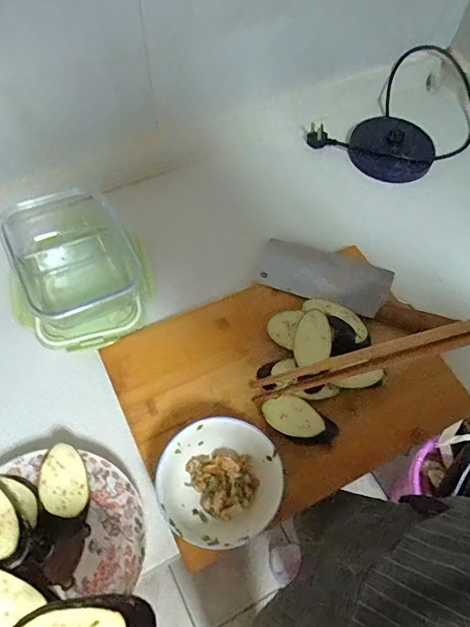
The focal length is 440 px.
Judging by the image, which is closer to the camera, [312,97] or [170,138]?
[170,138]

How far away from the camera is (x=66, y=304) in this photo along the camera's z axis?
61.4 centimetres

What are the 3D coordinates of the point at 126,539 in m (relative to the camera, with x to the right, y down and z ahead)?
(-0.116, 0.242, 0.464)

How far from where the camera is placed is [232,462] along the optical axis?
1.503ft

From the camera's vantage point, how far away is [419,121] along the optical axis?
900mm

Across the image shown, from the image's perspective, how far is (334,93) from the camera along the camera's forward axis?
792mm

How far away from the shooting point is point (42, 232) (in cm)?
64.9

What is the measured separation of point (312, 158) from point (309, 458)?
524mm

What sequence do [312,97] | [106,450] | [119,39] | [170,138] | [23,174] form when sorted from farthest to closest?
1. [312,97]
2. [170,138]
3. [23,174]
4. [119,39]
5. [106,450]

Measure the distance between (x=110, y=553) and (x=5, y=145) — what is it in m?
0.53

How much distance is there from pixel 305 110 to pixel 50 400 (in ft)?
2.12

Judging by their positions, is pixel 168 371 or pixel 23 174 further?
pixel 23 174

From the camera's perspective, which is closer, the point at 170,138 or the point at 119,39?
the point at 119,39

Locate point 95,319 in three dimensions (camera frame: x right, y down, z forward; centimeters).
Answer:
(-18.6, 0.9, 59.4)

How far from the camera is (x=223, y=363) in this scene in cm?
56.3

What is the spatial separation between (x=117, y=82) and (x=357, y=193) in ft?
1.40

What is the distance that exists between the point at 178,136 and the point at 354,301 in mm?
379

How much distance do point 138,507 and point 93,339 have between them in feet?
0.73

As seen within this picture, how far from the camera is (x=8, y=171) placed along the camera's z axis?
2.052 ft

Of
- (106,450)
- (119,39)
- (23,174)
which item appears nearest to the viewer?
(106,450)

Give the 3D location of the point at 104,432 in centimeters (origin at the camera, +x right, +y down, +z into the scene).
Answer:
(-15.7, 14.4, 53.2)

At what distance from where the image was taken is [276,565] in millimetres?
1103

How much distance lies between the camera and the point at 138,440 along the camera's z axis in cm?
51.3
